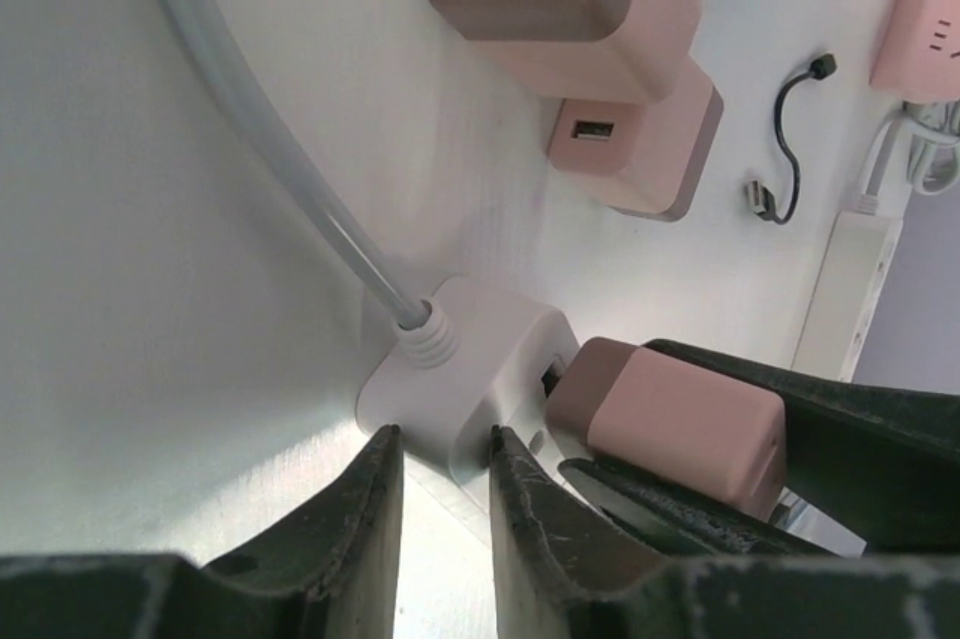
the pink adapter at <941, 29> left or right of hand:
right
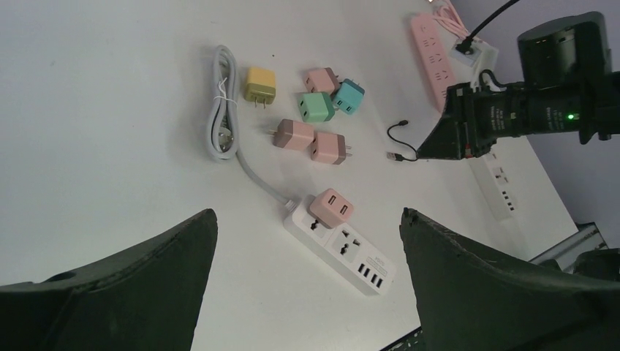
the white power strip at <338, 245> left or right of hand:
right
